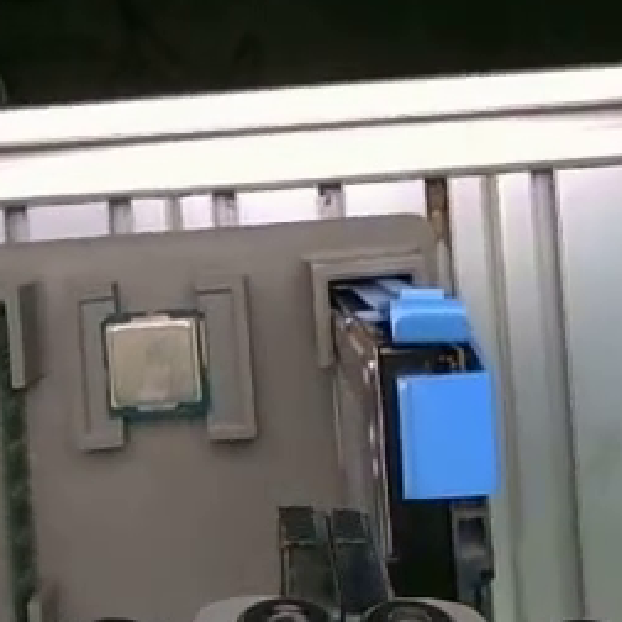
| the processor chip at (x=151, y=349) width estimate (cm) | 3 |
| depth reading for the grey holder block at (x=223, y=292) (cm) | 35 |
